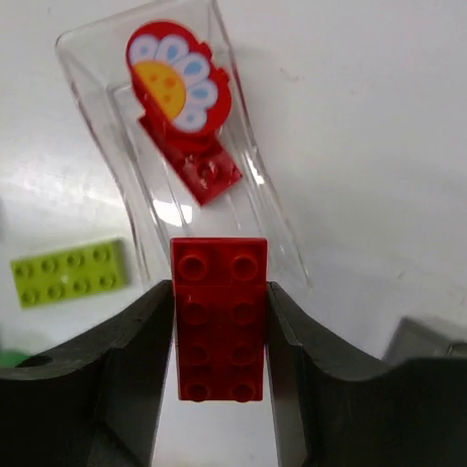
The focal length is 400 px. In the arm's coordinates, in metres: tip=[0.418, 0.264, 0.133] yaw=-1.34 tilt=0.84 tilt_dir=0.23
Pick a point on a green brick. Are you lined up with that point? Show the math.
Green brick: at (88, 270)
Where the gripper would land if lowered straight down: (217, 290)
Error right in the picture ≈ -0.083 m
Error up in the picture ≈ -0.002 m
Picture right, in the arm's axes = (cos(yaw), sin(yaw)) = (cos(-1.34), sin(-1.34)) = (0.229, -0.973)
Picture up, in the arm's axes = (-sin(yaw), cos(yaw)) = (0.973, 0.229)
Move = error right · picture right + error up · picture up = -0.083 · (0.229, -0.973) + (-0.002) · (0.973, 0.229) = (-0.021, 0.080) m
Target = tip + move = (0.418, 0.264) + (-0.021, 0.080) = (0.397, 0.344) m
Distance to move = √((-0.021)² + 0.080²) = 0.083 m
Lined up (within 0.02 m)? 0.083 ≥ 0.02, so no
